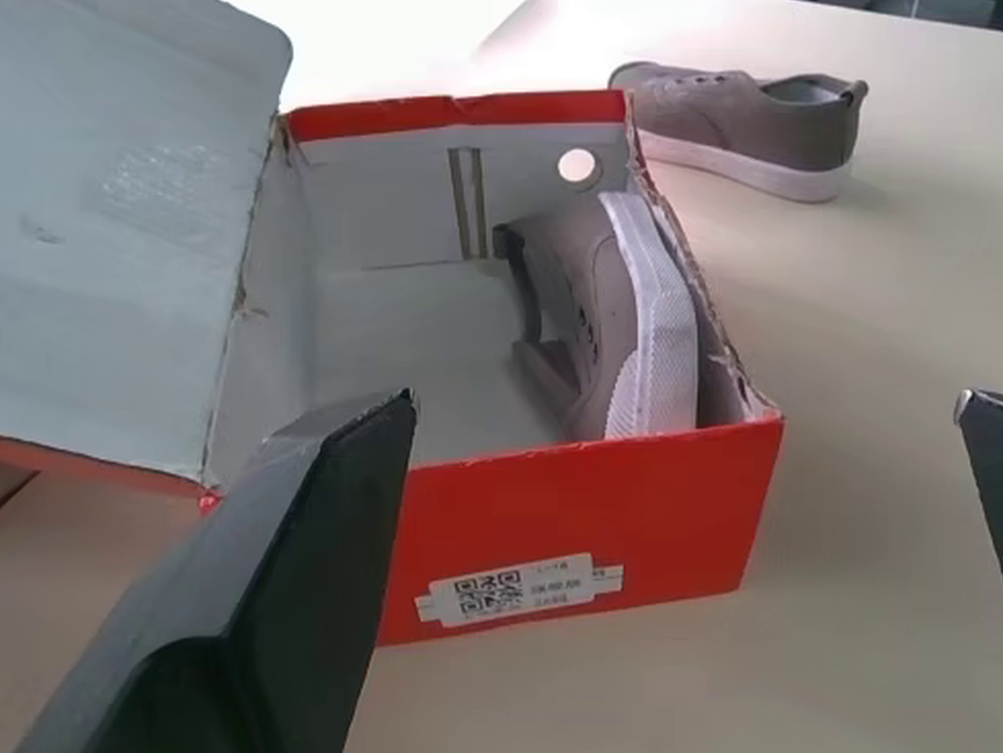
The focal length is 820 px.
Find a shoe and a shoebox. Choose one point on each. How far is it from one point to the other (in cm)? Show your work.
Shoe: pixel (780, 138), depth ≈ 42.3 cm
Shoebox: pixel (202, 267), depth ≈ 22.8 cm
Offset in the image plane ≈ 22.3 cm
Depth offset = 42.3 − 22.8 = 19.5 cm
Total distance = √(offset in the image plane² + depth offset²) = √(22.3² + 19.5²) = 29.6 cm
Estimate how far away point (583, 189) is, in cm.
35.5
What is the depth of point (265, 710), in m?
0.064
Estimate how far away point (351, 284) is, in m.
0.357
